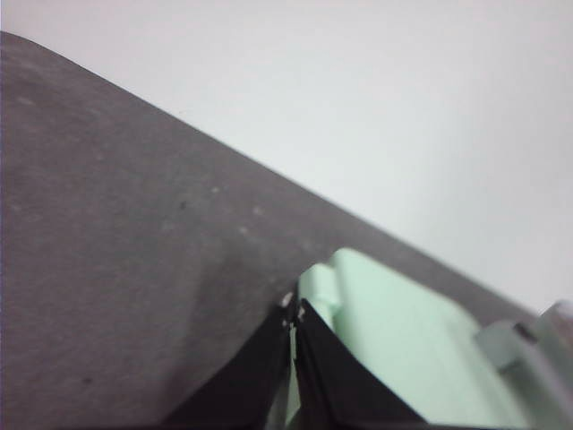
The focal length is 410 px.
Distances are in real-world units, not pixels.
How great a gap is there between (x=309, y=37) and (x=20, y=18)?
1.431ft

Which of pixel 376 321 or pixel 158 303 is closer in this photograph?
pixel 376 321

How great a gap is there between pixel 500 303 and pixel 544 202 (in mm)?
220

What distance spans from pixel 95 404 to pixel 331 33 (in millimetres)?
599

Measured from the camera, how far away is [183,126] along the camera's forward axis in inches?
26.69

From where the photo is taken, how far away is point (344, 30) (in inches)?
25.44

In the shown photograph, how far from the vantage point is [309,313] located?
10.8cm

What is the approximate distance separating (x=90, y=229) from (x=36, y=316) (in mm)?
105

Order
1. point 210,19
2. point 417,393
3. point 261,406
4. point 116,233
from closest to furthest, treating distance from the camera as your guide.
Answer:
point 261,406, point 417,393, point 116,233, point 210,19

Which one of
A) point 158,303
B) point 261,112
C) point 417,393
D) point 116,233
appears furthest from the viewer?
point 261,112

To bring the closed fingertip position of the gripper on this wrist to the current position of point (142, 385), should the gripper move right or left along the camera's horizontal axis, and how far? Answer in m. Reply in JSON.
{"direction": "left", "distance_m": 0.096}

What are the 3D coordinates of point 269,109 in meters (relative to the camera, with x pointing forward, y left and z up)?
(0.693, 0.040, 0.180)

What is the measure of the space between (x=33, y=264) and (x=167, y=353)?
113mm

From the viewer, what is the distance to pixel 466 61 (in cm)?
67.9

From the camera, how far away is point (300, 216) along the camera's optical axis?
62.8cm

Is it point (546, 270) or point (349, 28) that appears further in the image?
point (546, 270)

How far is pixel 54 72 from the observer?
22.68 inches

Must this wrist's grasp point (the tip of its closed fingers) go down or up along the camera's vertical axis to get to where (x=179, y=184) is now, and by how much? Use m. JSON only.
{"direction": "up", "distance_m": 0.068}

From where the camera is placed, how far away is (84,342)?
26.0 centimetres

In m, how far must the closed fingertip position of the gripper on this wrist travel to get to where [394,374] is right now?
0.16

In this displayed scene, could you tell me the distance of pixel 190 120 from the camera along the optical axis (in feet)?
2.27

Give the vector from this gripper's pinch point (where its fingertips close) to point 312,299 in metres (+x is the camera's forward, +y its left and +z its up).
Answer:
(0.179, -0.013, -0.033)

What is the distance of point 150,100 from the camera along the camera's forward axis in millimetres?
675

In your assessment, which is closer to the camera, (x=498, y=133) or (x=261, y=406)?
(x=261, y=406)

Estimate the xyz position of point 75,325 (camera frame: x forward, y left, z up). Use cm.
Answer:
(26.6, 14.2, -7.2)

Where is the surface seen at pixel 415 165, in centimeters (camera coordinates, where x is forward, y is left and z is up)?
(75.7, -22.8, 9.3)

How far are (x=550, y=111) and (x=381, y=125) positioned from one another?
302 mm
